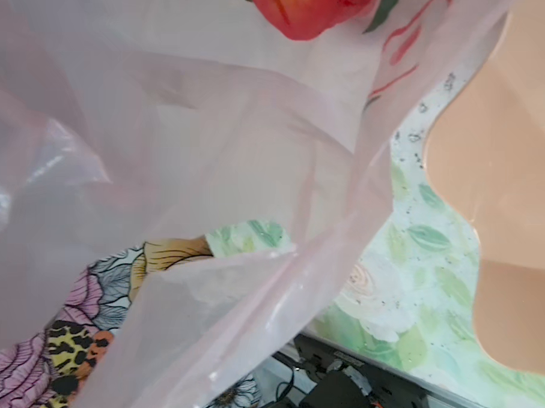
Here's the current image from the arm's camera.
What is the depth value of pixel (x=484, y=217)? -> 17.4 centimetres from the camera.
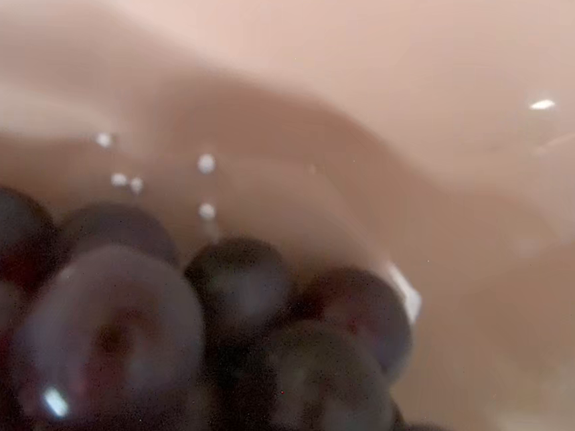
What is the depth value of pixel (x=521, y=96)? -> 5.9 centimetres from the camera.
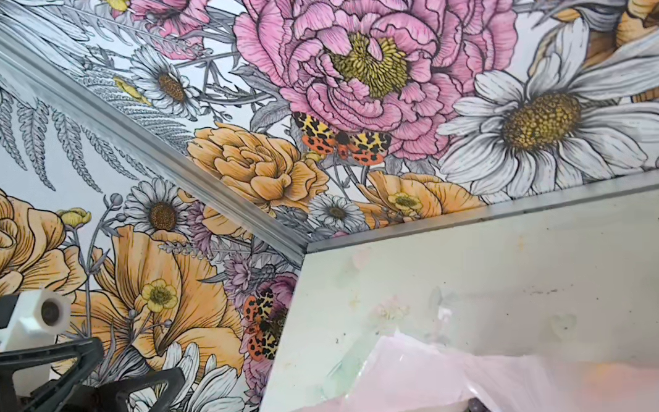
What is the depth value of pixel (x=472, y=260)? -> 64.4 centimetres from the camera.
